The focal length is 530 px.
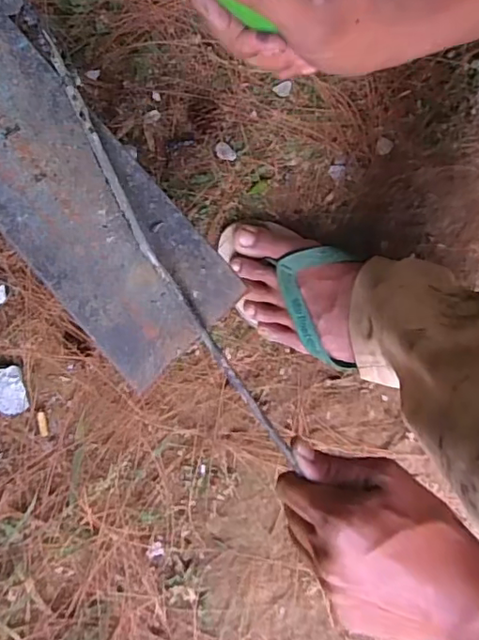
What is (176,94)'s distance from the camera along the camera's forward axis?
0.534 m

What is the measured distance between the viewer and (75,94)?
1.048ft

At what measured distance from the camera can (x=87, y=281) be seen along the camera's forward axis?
342 millimetres

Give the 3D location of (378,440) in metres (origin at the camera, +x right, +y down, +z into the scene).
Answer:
(0.129, 0.106, 0.603)

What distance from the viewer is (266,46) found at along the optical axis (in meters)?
0.276

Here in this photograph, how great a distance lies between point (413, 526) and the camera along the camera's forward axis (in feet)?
1.250

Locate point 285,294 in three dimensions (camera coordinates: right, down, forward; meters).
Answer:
(0.040, -0.030, 0.536)

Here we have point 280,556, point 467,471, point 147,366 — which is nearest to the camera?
point 467,471

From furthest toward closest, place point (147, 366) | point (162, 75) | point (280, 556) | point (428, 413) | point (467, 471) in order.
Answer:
point (280, 556)
point (162, 75)
point (147, 366)
point (428, 413)
point (467, 471)

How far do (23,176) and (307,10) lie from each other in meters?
0.204

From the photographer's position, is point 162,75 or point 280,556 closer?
point 162,75

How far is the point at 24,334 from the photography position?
1.689 ft

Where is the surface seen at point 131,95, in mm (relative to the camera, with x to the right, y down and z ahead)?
(-113, -239, 521)

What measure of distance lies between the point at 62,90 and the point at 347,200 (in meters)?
0.347

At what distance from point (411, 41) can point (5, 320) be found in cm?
42.4

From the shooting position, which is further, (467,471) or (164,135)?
(164,135)

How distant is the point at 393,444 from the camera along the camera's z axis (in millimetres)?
603

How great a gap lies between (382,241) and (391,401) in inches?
6.33

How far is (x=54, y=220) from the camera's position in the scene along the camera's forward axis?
1.093ft

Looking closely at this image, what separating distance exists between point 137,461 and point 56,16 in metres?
0.462

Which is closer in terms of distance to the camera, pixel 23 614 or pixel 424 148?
pixel 23 614

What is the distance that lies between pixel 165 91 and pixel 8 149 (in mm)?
259

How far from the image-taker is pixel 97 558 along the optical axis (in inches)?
21.53
